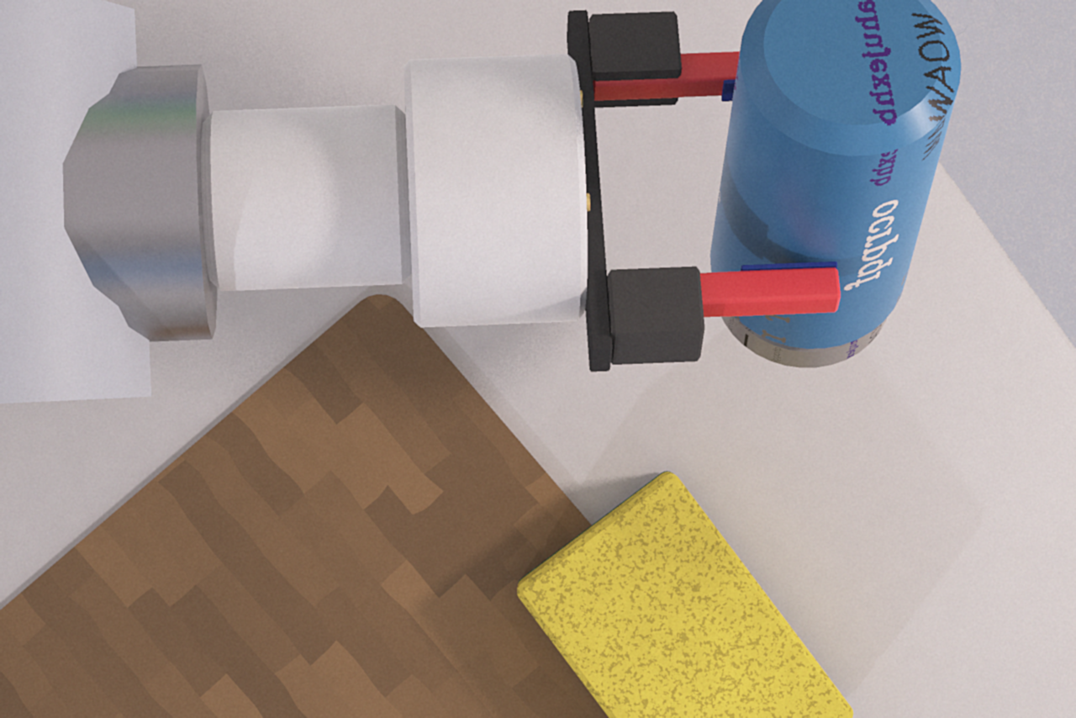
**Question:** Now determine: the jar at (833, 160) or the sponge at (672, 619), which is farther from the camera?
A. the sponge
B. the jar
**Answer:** A

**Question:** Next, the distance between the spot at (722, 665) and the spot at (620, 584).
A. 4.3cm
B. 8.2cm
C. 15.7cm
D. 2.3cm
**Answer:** A

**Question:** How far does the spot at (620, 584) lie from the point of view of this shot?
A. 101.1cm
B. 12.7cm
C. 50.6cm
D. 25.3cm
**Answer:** A

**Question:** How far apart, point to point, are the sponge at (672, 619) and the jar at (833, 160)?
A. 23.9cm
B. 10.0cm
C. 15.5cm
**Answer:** A

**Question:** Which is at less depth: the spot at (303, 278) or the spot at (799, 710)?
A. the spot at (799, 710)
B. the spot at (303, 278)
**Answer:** B

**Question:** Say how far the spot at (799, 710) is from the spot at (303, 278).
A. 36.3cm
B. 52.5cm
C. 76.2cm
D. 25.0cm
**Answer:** D

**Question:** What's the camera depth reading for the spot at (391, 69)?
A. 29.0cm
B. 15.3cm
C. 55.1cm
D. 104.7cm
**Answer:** D

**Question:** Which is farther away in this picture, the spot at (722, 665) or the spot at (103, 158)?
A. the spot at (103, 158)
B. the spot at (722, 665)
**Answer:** B

